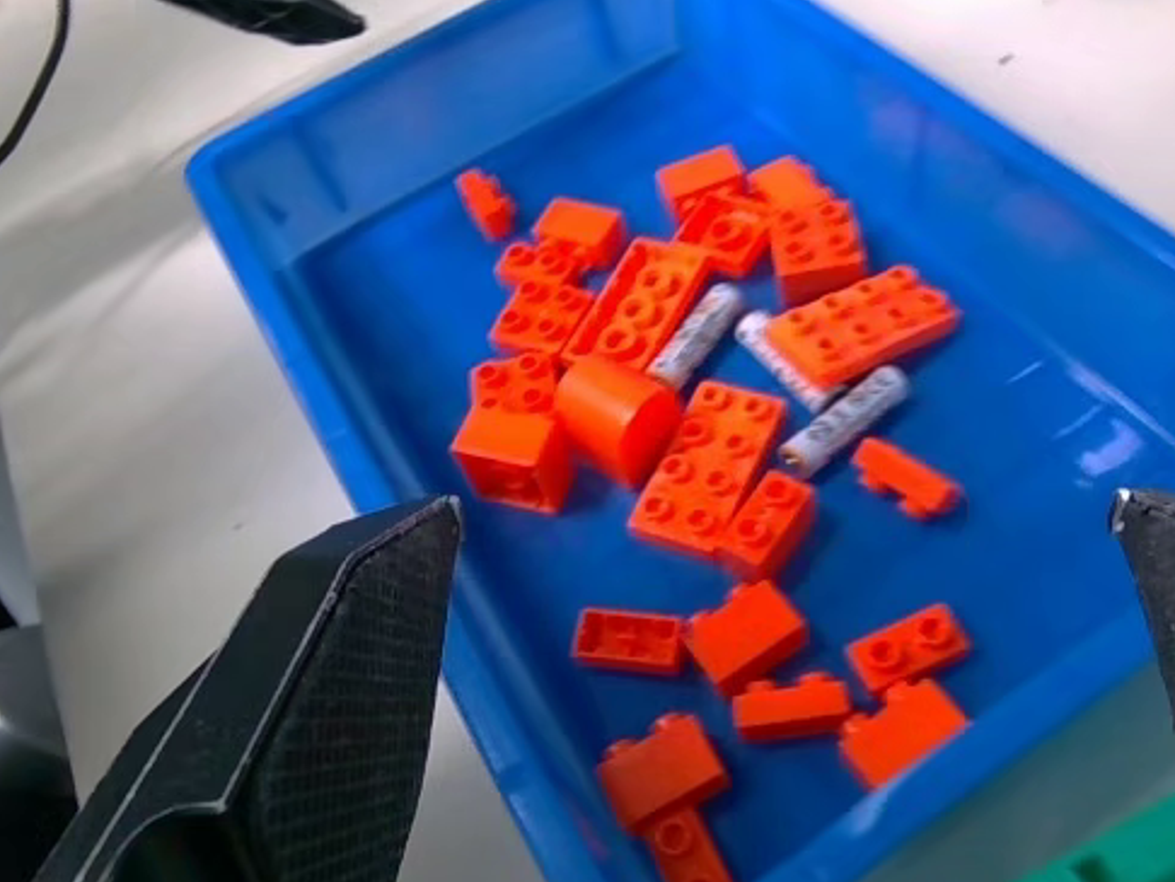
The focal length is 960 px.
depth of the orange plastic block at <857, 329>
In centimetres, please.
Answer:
Roughly 31.9 cm.
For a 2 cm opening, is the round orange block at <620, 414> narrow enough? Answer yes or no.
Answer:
No.
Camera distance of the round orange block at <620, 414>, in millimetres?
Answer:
Roughly 296 mm.
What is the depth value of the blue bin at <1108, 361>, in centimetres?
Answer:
Roughly 29.3 cm.
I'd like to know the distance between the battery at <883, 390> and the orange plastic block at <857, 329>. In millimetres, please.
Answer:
Roughly 25 mm.
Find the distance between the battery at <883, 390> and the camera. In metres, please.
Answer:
Roughly 0.306 m.
